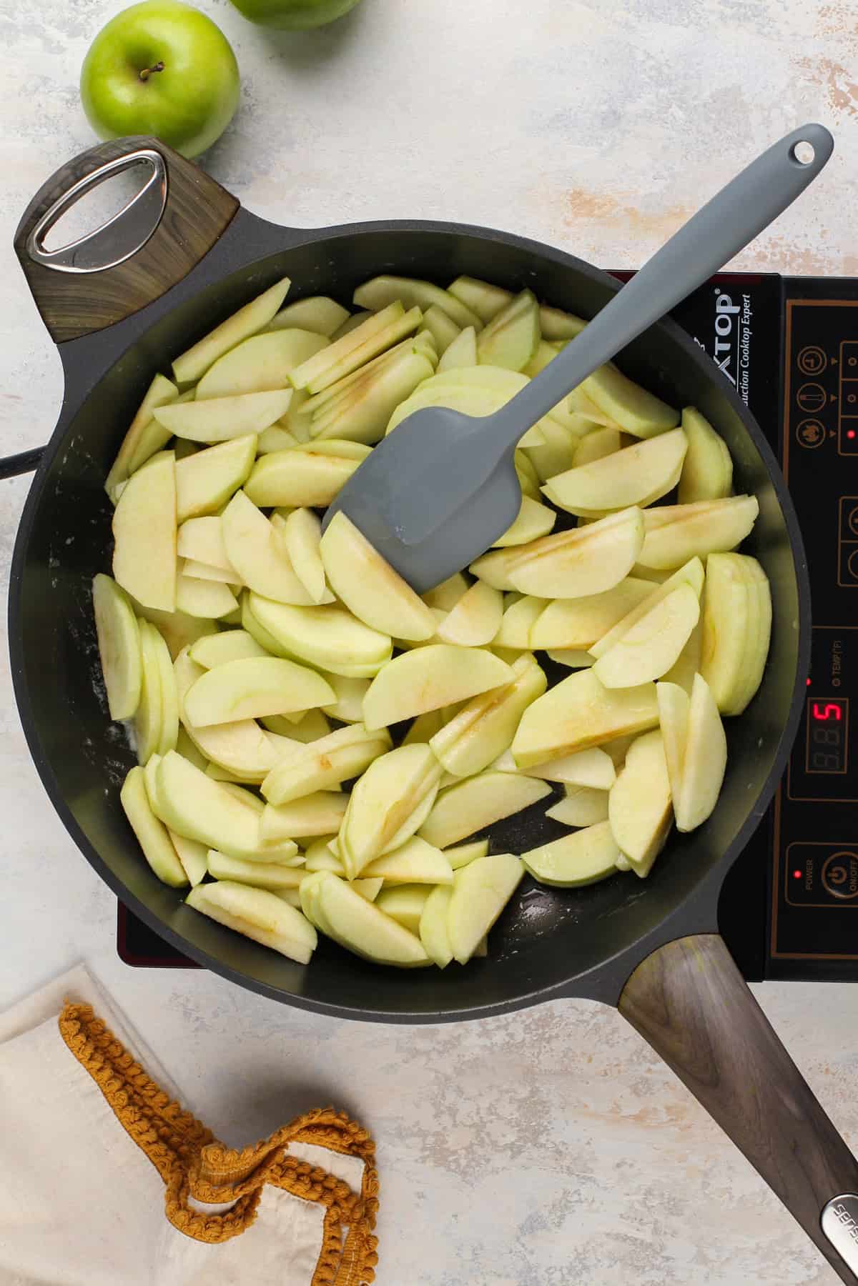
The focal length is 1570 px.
- How far does the apple slice wedge at 148,534 lie from the point of view of this shot (cm)? Just the number.
= 68
- How far away does the skillet helper handle at 122,238 sit from the point where this was shot (cm)? Just the number.
= 66
- What's the distance from my viewpoint to the gray silicone spatula (cm)? Just the number.
= 64
